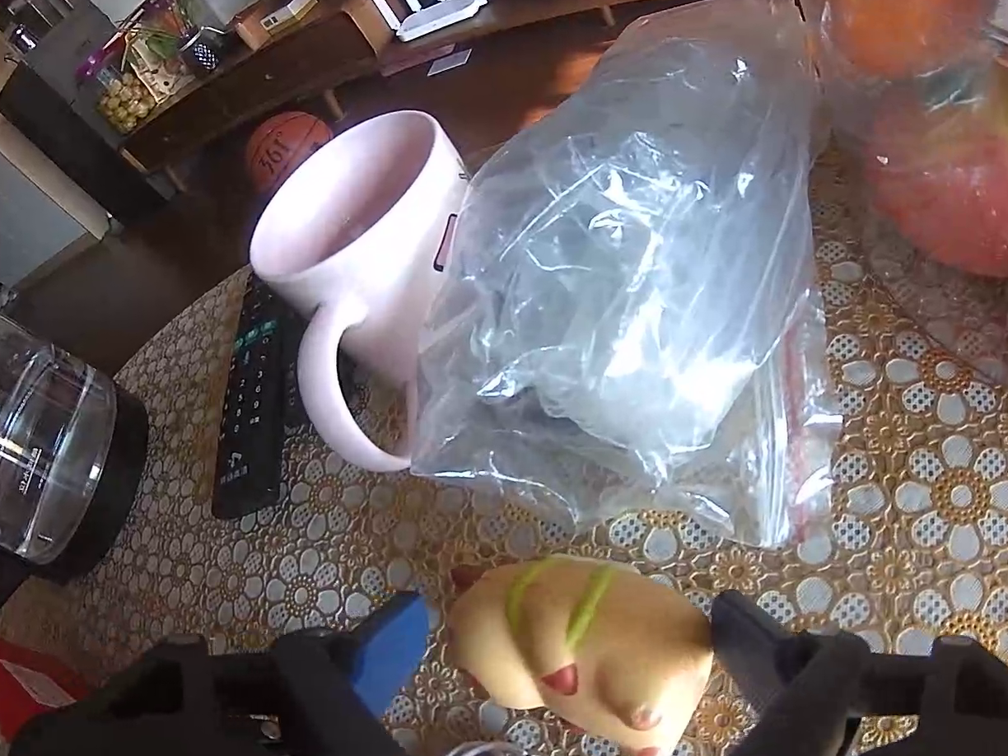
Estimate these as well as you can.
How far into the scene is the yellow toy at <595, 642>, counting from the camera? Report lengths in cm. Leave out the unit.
13.1
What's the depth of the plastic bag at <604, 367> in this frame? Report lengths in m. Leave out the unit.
0.146
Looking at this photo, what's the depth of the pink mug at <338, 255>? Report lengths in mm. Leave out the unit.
166
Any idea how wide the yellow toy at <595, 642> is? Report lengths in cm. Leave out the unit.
3.8
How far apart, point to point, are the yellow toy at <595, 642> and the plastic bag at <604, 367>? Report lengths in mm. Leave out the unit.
64
